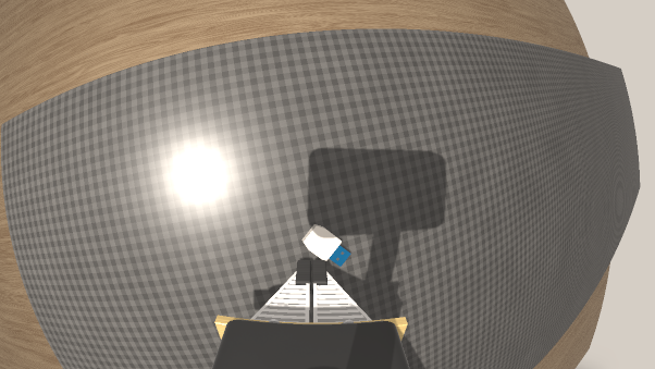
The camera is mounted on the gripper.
How far does the hand have to reach forward to get level with the surface at x=501, y=238? No need to be exact. -> 4cm.
Are my finger tips less than 0.7cm off from the plug? Write 1 for yes and 0 for no. -> 0
Along the gripper's pointing direction, how far is the fingertip plane from the surface at x=372, y=272? No need to be exact. -> 1cm.
What's the tool-frame vertical offset between the gripper's line and the surface at x=101, y=135? No need to be exact. -> Up 9cm.
